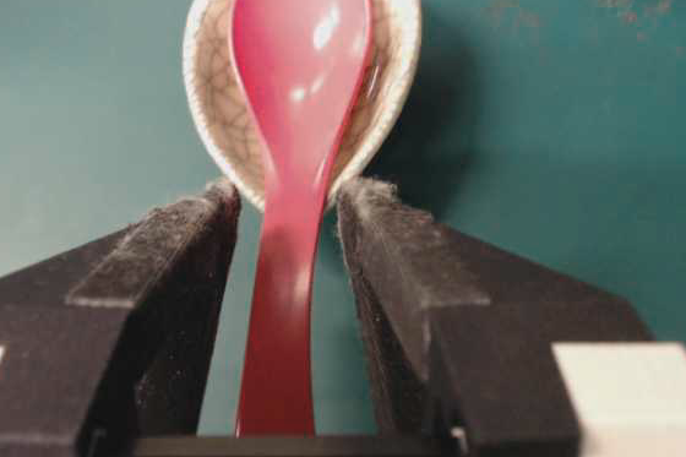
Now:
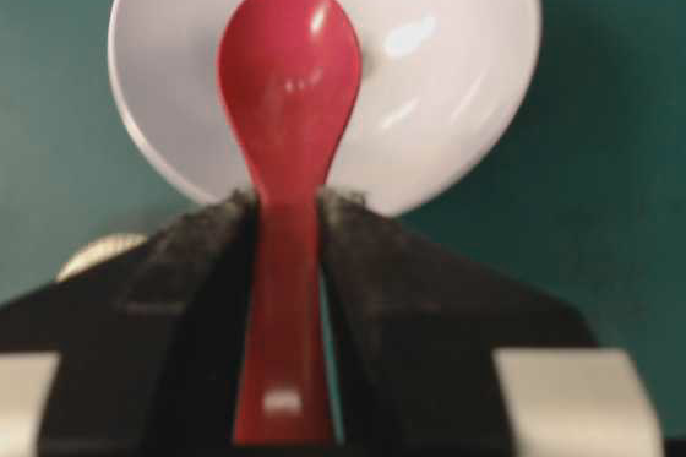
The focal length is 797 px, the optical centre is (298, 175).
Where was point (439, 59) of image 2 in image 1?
out of view
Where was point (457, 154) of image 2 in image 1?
out of view
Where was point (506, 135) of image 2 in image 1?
out of view
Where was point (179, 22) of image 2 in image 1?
out of view
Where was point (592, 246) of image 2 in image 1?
out of view
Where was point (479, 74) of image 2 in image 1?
out of view
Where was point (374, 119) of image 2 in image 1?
out of view
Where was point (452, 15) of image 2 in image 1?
out of view
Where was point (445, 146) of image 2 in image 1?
out of view
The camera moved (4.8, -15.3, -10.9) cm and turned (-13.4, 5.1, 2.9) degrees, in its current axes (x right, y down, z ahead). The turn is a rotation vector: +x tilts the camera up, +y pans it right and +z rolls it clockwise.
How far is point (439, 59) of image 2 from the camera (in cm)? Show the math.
Match in image 1: out of view, so can't triangulate
Estimated depth ≈ 32.7 cm
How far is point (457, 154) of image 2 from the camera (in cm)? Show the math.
Match in image 1: out of view, so can't triangulate
Estimated depth ≈ 27.7 cm
